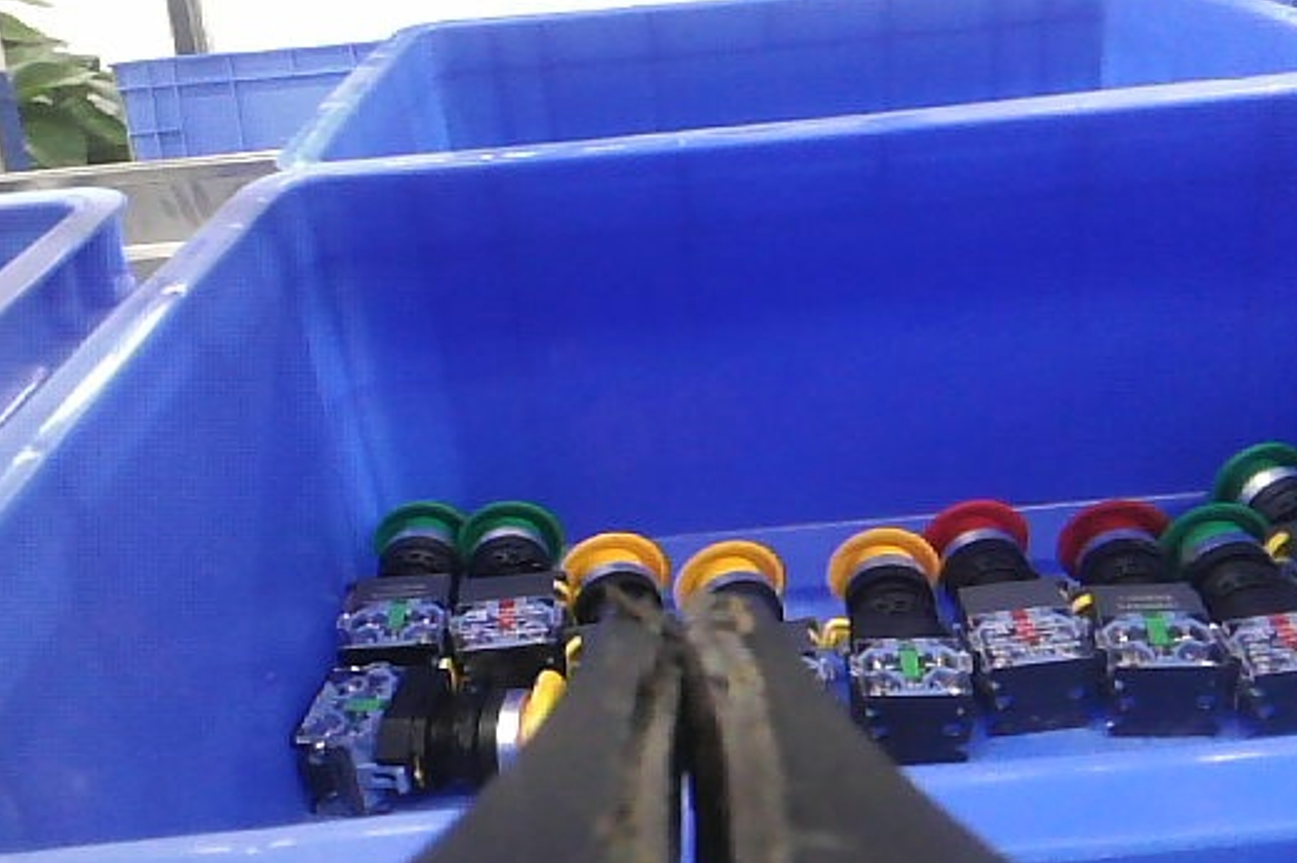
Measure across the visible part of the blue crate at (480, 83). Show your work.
Real size: about 42.6 cm
Edge pixels: (329, 98), (1293, 12)
Apparent size = sqrt((1293 - 329)^2 + (98 - 12)^2) = 968 px
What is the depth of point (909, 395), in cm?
45.9
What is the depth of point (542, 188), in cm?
41.8
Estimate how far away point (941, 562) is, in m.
0.42
